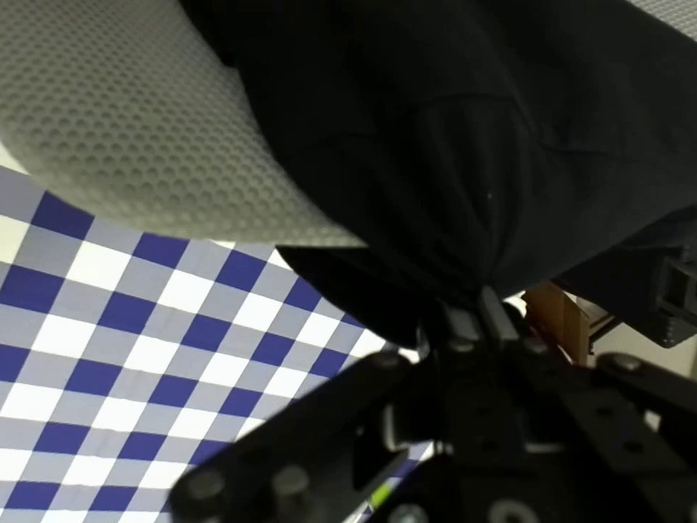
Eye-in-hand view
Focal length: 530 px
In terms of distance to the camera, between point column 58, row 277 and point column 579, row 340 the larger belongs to point column 579, row 340.
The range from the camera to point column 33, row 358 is 21.4 inches.
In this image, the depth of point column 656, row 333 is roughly 52.4 inches.
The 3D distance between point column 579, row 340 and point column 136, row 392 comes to 68.3 inches.
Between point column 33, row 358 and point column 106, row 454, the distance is 6.4 inches.
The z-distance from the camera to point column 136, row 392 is 24.3 inches.
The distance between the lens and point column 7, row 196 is 18.4 inches.
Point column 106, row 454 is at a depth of 25.1 inches.
